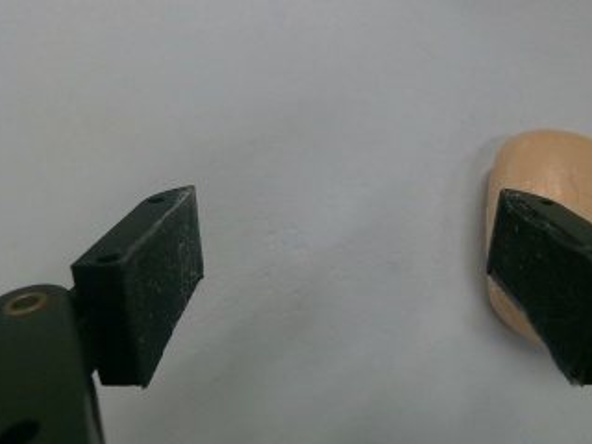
Which of the spot at pixel [363, 370] and the spot at pixel [163, 226] is the camera farther from?
Answer: The spot at pixel [363, 370]
How far would I have to move to get from the spot at pixel [163, 226] to the spot at pixel [12, 224] in a straight line? [inches] Roughly is fine.
Answer: 4 inches
How far are the spot at pixel [56, 221] and the roll seen at [574, 189] from each other? [inches] Roughly is fine.
Answer: 8 inches
At what distance from the camera does the roll seen at [574, 189] appear? [inches] Roughly is fine.
Answer: 6 inches
Depth-wise, how much farther is the spot at pixel [350, 43] than the spot at pixel [345, 324]? [inches] Roughly is fine.
Answer: 3 inches
Please report the distance between the lens and the spot at pixel [332, 58]. [inches] Roughly is fine.
Answer: 8 inches
